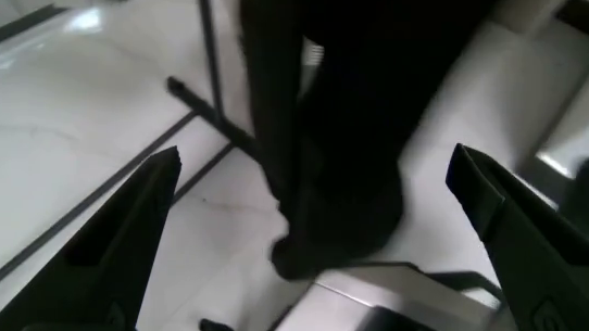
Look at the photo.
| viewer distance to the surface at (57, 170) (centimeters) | 82.6 |
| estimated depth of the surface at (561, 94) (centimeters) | 116.6 |
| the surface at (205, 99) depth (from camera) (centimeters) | 96.4 |
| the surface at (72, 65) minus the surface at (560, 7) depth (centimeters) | -35.1 |
